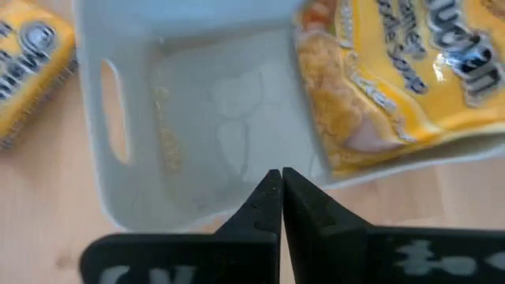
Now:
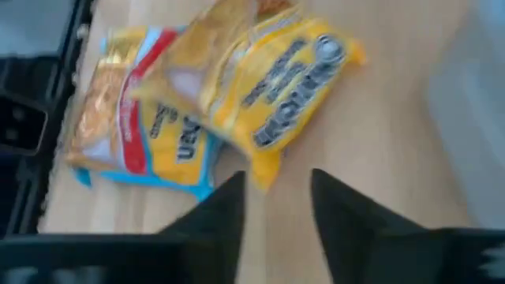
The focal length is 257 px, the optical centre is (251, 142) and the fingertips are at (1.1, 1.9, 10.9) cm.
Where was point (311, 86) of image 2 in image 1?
[18, 73]
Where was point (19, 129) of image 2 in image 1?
out of view
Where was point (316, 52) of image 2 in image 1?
[23, 40]
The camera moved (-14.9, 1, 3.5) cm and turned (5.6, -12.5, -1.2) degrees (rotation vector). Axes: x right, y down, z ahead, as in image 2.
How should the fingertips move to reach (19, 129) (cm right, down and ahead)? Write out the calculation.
In image 1: out of view, so can't triangulate
Depth by eye ≈ 20.6 cm
Right of the camera ≈ -18.9 cm
Down from the camera ≈ -1.0 cm
From the fingertips = (right, down, depth) - fingertips = (-18.9, -1.0, 20.6) - (1.1, 1.9, 10.9) = (-20.0, -2.9, 9.7) cm
Is that point where the fingertips would close? no
